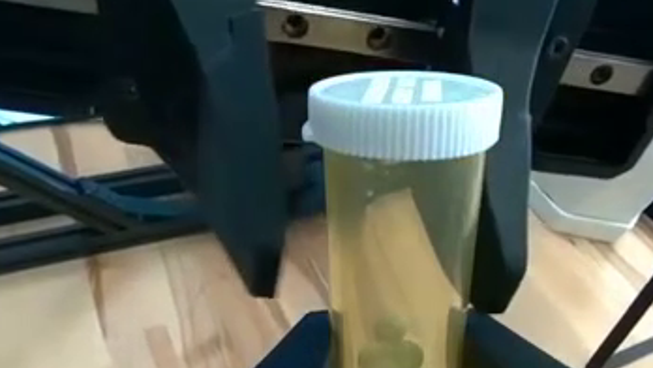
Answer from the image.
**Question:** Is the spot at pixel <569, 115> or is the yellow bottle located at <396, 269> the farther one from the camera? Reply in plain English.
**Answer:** The spot at pixel <569, 115>, it's more distant.

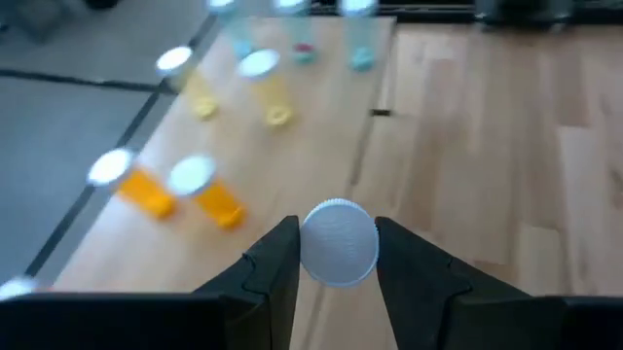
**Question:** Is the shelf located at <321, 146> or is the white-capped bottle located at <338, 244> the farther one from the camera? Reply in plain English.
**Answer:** The shelf, it's more distant.

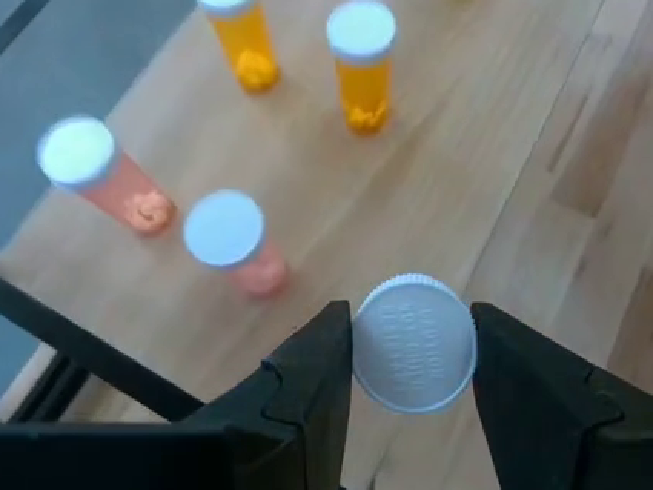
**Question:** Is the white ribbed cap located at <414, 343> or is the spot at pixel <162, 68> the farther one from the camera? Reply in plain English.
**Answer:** The spot at pixel <162, 68>, it's more distant.

